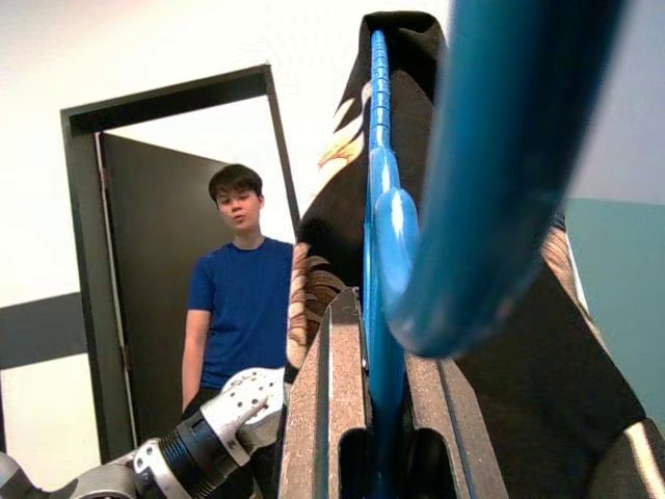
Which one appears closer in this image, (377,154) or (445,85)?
(445,85)

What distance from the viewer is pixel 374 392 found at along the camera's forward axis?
7.2cm

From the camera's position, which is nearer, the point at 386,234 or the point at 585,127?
the point at 585,127

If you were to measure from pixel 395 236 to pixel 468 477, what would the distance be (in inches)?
1.47

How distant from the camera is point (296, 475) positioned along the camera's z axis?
0.197ft

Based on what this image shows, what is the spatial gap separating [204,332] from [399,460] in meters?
1.172

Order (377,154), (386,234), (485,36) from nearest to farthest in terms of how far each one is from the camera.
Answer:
1. (485,36)
2. (386,234)
3. (377,154)

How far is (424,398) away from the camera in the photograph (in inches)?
2.71

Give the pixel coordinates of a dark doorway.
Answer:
(134, 260)

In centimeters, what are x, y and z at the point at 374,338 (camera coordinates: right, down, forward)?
(0.8, 1.8, 7.3)

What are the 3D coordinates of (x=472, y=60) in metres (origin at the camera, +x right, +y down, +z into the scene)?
(0.015, -0.018, 0.043)

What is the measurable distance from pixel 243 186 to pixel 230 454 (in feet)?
3.126

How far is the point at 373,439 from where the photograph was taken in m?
0.071

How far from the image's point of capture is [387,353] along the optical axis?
7.2 cm

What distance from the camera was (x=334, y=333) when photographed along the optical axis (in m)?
0.079

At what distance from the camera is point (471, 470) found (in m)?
0.060

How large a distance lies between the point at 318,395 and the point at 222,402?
0.969 feet

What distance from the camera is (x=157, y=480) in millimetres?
298

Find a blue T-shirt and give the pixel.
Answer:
[241,313]
